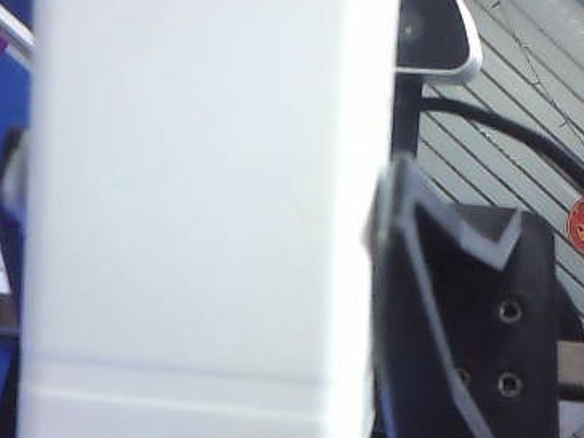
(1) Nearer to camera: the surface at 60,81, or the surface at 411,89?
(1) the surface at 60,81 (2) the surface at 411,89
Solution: 1
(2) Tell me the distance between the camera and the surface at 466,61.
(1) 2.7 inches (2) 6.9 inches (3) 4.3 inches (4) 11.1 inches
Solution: 2
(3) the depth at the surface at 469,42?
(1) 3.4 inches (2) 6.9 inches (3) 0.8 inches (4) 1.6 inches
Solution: 2
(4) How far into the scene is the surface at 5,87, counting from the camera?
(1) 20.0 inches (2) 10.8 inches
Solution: 1
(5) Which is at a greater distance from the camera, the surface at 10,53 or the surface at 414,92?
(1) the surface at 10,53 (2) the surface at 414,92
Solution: 1
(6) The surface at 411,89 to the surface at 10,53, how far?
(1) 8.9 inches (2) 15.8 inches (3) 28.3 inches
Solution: 2
